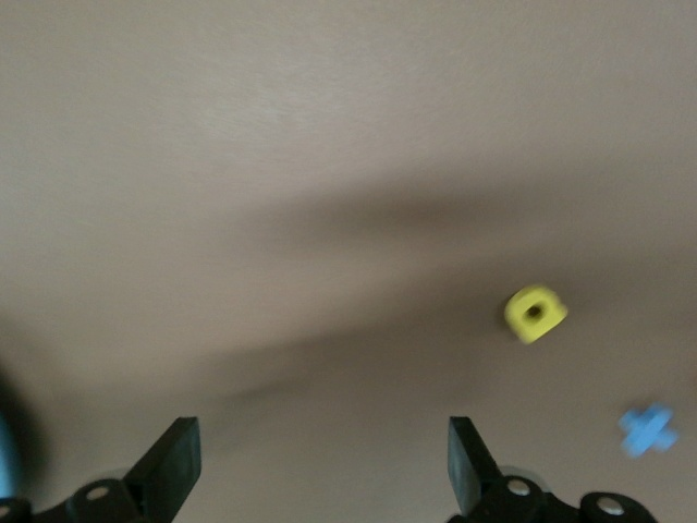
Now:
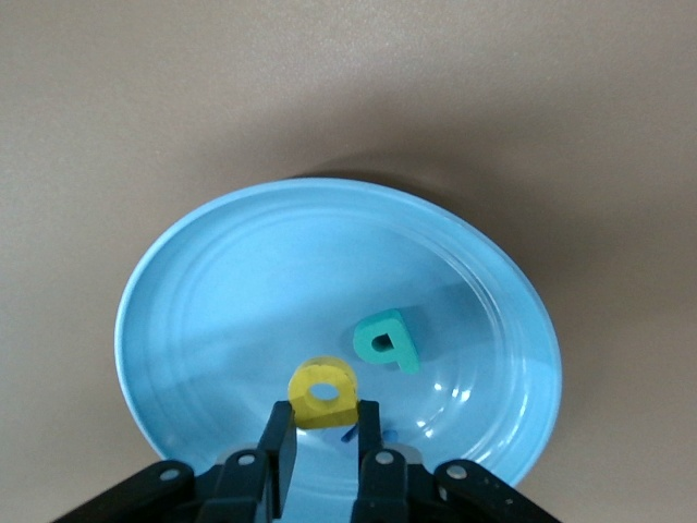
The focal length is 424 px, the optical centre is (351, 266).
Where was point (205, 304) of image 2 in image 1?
out of view
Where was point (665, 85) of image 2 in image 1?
[66, 256]
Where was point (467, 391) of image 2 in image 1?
out of view
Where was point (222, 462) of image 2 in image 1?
on the gripper
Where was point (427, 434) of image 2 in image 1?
out of view
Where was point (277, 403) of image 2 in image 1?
on the gripper
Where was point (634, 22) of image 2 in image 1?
[33, 216]
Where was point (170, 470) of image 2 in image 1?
on the gripper
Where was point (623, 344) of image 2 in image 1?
[98, 434]
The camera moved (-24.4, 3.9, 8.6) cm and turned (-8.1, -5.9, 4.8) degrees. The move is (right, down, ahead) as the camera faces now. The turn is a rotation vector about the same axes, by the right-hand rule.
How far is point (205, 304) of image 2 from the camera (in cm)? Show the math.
In image 1: out of view, so can't triangulate
Depth by eye ≈ 19.7 cm
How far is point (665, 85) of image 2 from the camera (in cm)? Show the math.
In image 1: (66, 256)
Lens distortion: small
With the camera's turn undone = (66, 256) rotated by (8.1, 5.9, -4.8) degrees = (121, 219)
Disparity in x = 121 - 665 = -544 px
Pixels from centre = 121 - 351 = -230 px
Depth = (focal length · move right - pixels from centre · move ahead) / disparity = (424 · (-24.4) - (-230) · 8.6) / (-544) = (-10345.6 - (-1978)) / (-544) = -8367.6 / (-544) = 15.4 cm
